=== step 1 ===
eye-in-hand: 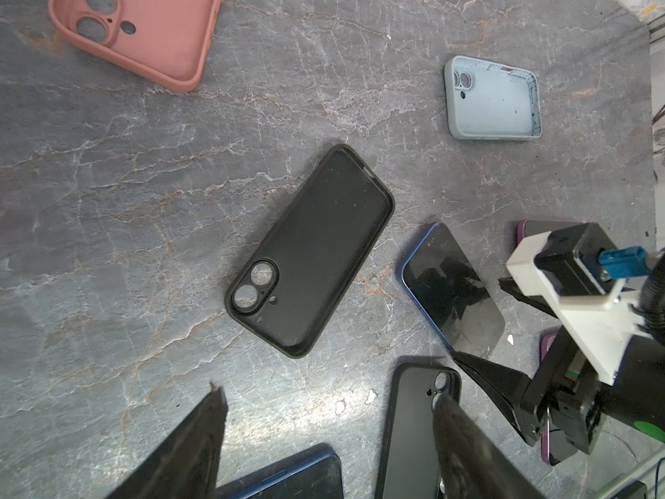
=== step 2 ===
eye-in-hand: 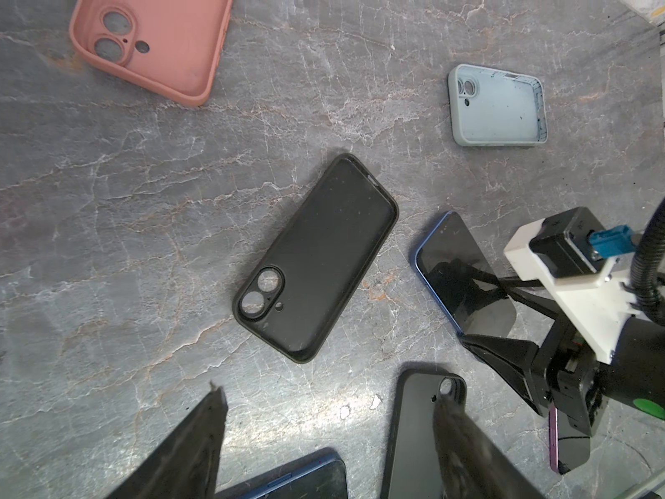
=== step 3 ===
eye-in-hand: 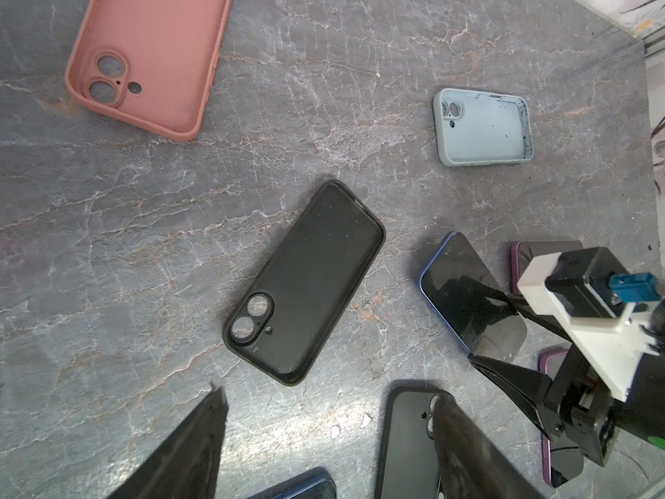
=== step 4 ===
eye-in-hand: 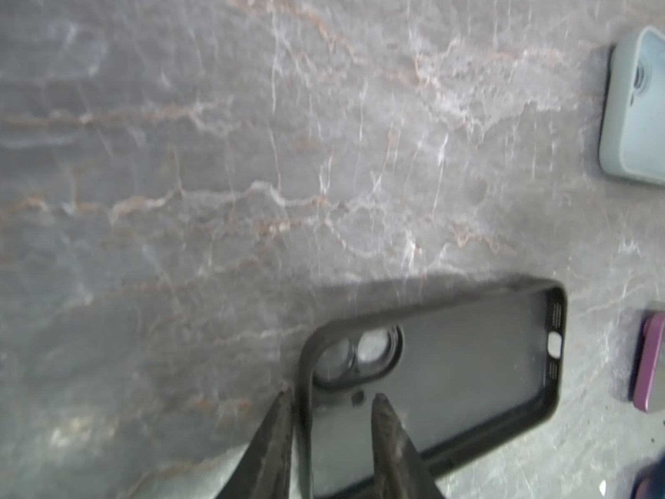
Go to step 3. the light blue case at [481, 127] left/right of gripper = right
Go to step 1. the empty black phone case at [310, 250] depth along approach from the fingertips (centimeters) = 13
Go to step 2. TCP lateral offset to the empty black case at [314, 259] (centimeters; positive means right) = -1
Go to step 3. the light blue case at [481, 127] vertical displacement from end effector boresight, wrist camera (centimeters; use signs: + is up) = 6
